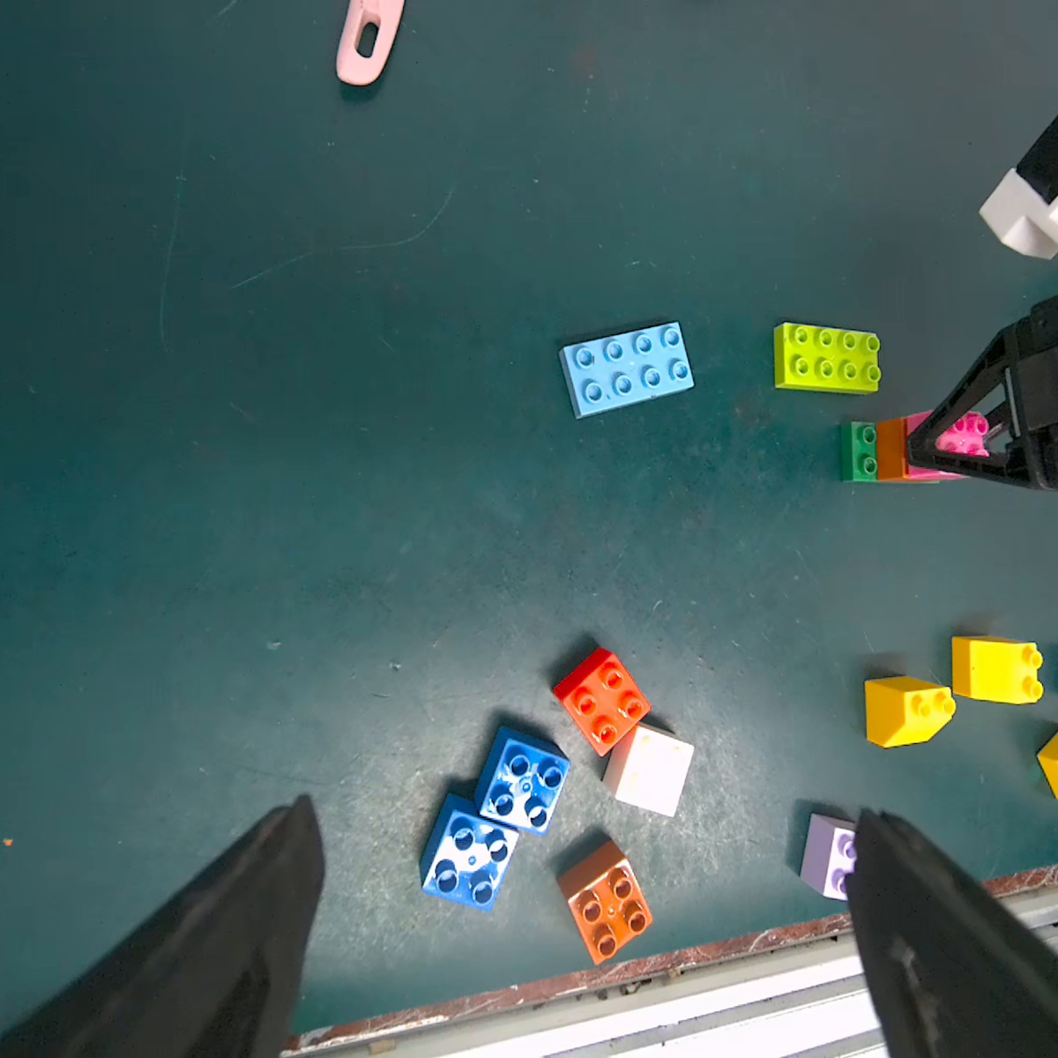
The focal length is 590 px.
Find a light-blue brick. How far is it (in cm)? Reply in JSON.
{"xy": [628, 368], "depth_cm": 28.7}
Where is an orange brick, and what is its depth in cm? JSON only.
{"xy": [599, 887], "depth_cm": 26.8}
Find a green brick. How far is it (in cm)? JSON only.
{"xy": [857, 435], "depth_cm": 32.5}
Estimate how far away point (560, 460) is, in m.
0.282
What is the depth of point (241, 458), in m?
0.240
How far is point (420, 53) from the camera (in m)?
0.270
